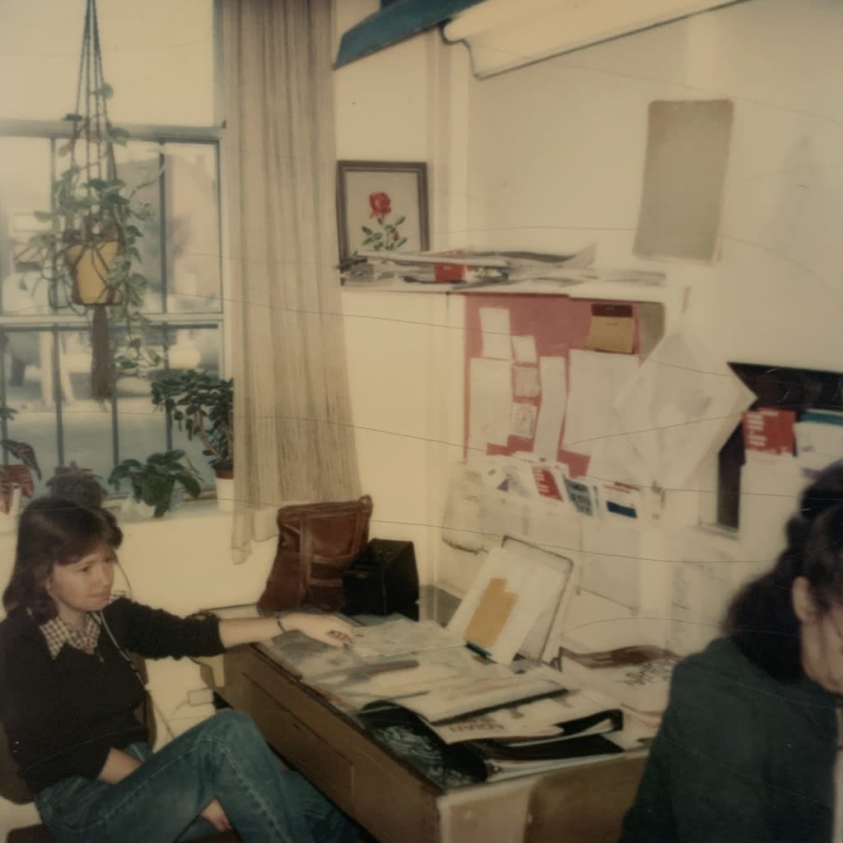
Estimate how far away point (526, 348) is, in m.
2.006
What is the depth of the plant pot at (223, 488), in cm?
223.8
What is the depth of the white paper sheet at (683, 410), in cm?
163.7
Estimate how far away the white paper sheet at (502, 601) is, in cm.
201.6
